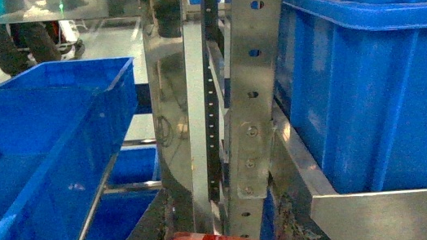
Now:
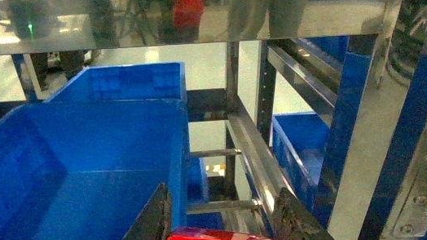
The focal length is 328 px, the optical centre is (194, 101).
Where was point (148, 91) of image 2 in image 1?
[99, 84]
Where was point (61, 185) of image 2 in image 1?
out of view
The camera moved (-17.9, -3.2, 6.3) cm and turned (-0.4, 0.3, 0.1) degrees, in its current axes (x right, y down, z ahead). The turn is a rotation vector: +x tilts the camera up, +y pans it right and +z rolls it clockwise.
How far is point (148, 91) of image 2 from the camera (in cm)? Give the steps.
Match in image 1: (99, 84)
Lens distortion: small
Corrected for the turn = (99, 84) rotated by (0.4, -0.3, -0.1) degrees = (97, 82)
Shift in x = 97 − 148 = -51 px
Pixels from centre = 97 − 194 = -97 px
Depth = (focal length × move right − pixels from centre × move ahead) ÷ shift = (328 × (-17.9) − (-97) × 6.3) ÷ (-51) = (-5871.2 − (-611.1)) ÷ (-51) = -5260.1 ÷ (-51) = 103.1 cm
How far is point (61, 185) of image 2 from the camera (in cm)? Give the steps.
Match in image 1: out of view, so can't triangulate
Depth ≈ 64.3 cm
